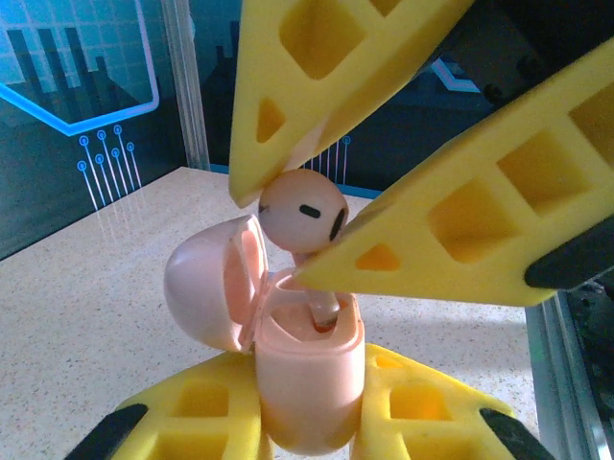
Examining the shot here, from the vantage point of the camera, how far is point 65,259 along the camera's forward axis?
21.56 inches

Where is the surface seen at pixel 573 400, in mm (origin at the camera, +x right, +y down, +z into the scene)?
(259, 166, 359)

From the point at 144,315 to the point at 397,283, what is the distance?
1.487 ft

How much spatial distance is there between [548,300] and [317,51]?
537 mm

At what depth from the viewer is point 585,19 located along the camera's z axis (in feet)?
0.247

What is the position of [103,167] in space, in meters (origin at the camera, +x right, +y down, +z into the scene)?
(-0.374, -0.114, 0.680)

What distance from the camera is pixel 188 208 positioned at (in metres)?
0.690

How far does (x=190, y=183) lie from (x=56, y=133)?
0.839 ft

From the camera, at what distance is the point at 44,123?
57.0 centimetres

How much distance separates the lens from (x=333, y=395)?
0.065m

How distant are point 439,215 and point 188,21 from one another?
0.844m

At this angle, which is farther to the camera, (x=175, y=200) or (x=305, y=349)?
(x=175, y=200)

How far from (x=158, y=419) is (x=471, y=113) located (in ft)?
2.272

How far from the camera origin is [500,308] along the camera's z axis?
456 millimetres

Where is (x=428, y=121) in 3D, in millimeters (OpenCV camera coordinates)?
(219, -195, 670)

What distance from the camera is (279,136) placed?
0.056 m

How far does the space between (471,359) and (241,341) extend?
386 mm

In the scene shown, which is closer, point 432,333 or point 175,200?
point 432,333

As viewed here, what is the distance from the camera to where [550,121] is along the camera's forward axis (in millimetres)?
49

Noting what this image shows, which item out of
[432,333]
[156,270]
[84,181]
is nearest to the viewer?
[432,333]

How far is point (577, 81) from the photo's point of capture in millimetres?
47

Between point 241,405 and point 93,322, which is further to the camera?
point 93,322

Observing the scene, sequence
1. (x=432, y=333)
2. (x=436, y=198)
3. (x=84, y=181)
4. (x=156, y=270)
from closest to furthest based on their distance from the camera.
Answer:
(x=436, y=198) → (x=432, y=333) → (x=156, y=270) → (x=84, y=181)
